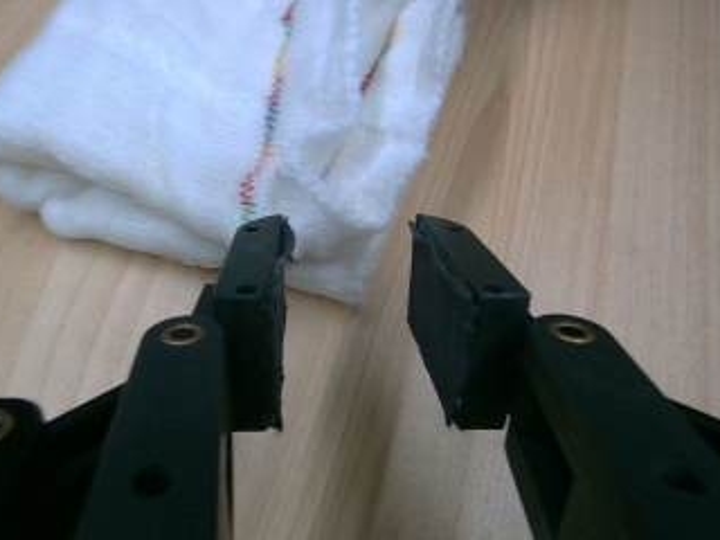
1. Tell me the distance from the camera to pixel 194,131. (in cm) Number only.
12.8
2. Point to the towel, then give the depth in cm.
212,124, 12.9 cm
3. what depth is pixel 293,446 at
(in cm) Number only.
12.2
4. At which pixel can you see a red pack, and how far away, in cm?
Not in this picture.
